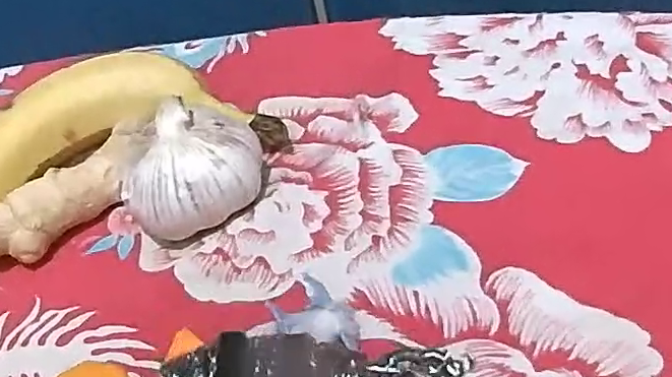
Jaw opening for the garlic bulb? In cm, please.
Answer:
4.2 cm
